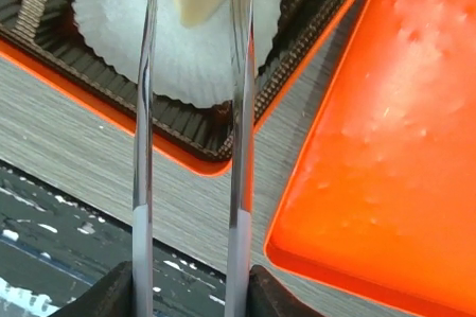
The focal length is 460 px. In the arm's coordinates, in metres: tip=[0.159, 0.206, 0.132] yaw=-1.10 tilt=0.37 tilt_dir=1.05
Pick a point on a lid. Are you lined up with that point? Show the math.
Lid: at (466, 199)
Spot straight below the gripper: (223, 171)
Gap right in the picture ≈ 0.127 m
Gap up in the picture ≈ -0.031 m
Picture right, in the arm's axes = (cos(yaw), sin(yaw)) = (cos(-1.10), sin(-1.10)) = (0.454, -0.891)
Picture up, in the arm's axes = (-sin(yaw), cos(yaw)) = (0.891, 0.454)
Move = gap right × picture right + gap up × picture up = 0.127 × (0.454, -0.891) + (-0.031) × (0.891, 0.454) = (0.030, -0.127) m
Goal = tip + move = (0.159, 0.206) + (0.030, -0.127) = (0.189, 0.079) m
Distance to move = √(0.030² + (-0.127)²) = 0.130 m
Lined up (within 0.02 m)? 0.130 ≥ 0.02, so no
